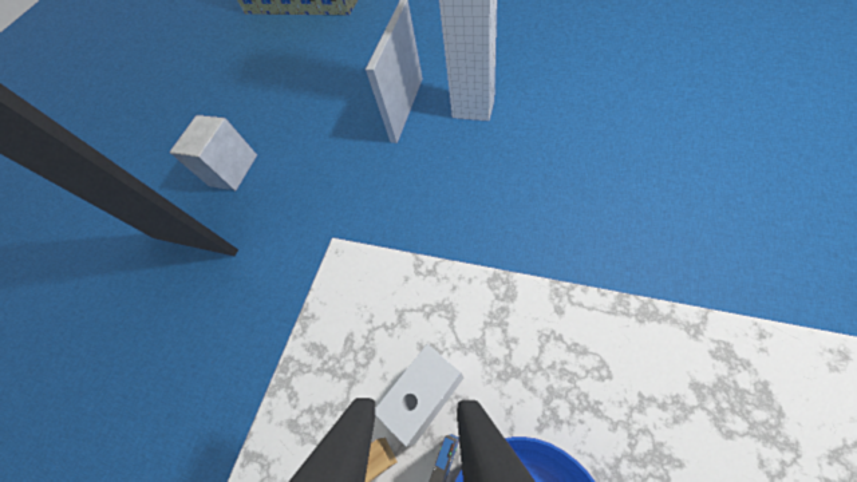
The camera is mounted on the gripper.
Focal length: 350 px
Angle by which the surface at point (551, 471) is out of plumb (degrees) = 52
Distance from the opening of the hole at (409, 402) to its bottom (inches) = 1.0
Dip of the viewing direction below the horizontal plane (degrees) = 61
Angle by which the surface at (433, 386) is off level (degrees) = 0
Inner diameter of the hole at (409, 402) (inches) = 0.7
